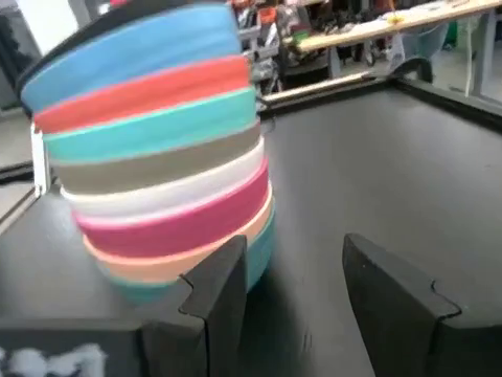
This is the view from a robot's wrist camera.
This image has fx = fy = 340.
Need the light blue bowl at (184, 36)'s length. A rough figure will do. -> Around 0.12 m, longest side.
